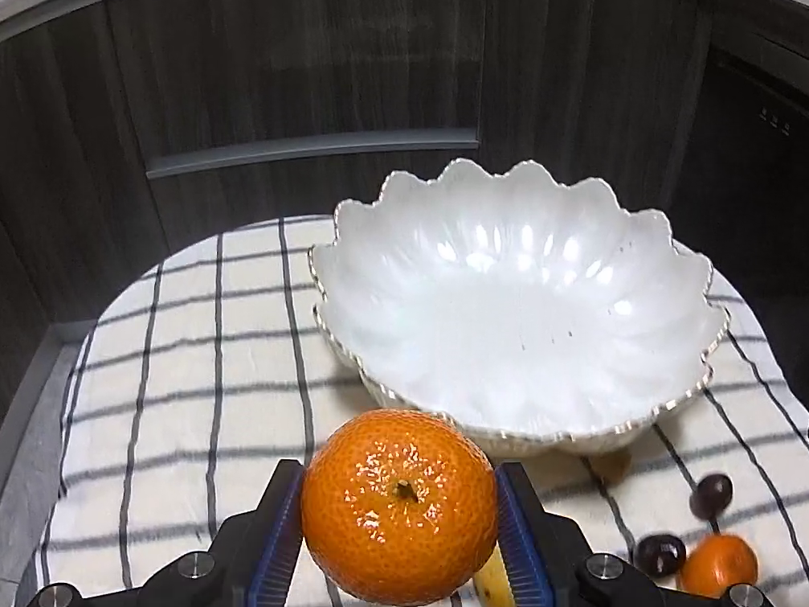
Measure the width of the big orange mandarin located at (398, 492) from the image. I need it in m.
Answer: Roughly 0.04 m.
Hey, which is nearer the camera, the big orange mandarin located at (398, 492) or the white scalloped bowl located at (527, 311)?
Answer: The big orange mandarin.
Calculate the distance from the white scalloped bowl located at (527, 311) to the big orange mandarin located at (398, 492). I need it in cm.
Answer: Roughly 30 cm.
